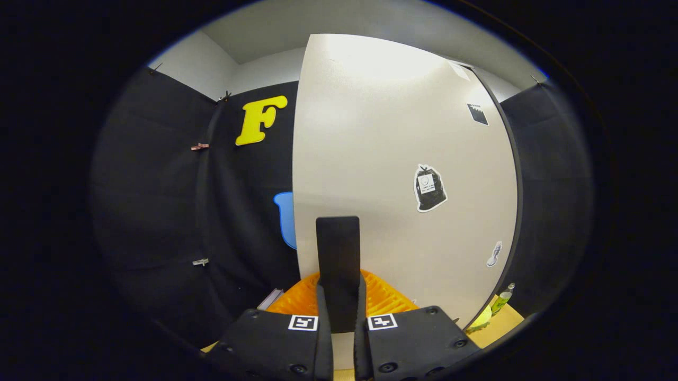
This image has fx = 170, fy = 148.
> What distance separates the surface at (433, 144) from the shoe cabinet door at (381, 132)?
53 mm
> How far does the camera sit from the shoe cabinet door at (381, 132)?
143 mm
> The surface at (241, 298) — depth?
648 mm
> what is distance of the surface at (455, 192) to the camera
145 mm
